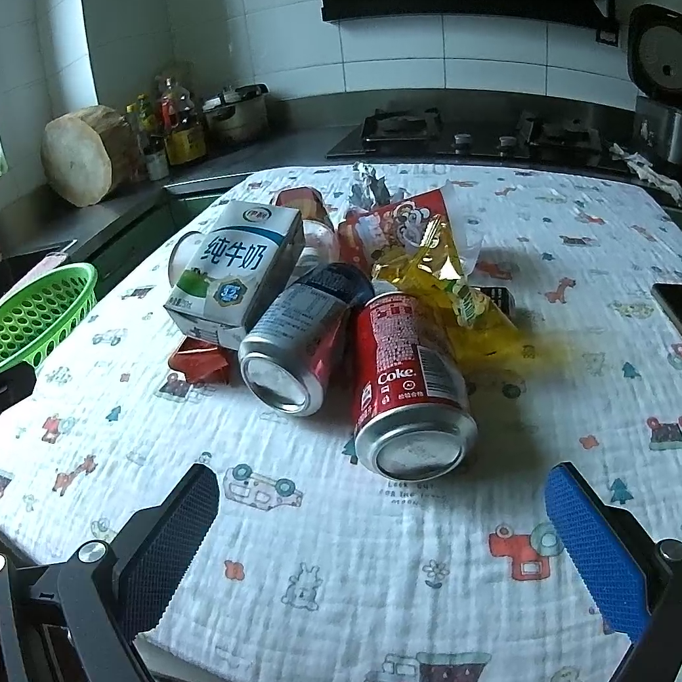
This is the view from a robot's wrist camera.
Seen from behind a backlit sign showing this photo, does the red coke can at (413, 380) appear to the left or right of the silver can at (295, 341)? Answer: left
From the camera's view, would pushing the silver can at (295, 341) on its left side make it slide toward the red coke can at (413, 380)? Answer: yes
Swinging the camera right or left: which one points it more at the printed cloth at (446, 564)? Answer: right
